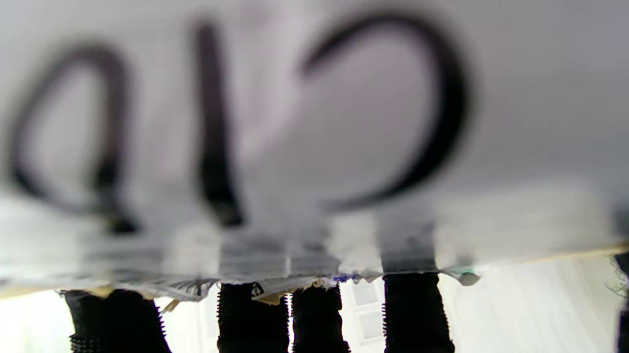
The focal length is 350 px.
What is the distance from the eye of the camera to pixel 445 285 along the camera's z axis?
557mm

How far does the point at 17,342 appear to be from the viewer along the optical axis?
1.433 ft

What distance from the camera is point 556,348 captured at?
0.55 meters

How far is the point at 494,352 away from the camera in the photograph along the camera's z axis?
1.705 ft

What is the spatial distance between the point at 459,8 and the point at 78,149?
45 mm

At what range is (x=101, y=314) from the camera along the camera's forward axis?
8.3 cm

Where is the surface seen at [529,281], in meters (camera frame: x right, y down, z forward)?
(0.382, 0.186, 0.593)

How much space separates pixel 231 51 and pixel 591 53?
0.120ft

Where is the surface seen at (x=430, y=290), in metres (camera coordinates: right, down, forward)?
(0.038, 0.038, 0.112)

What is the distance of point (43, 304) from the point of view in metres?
0.46

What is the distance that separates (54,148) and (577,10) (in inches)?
2.28

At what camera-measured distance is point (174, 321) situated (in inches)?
19.42

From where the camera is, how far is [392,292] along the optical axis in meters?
0.12

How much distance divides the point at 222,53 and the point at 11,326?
0.57 metres

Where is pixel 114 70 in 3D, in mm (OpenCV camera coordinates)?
(-21, -11, 39)

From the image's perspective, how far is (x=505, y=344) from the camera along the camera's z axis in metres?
0.53
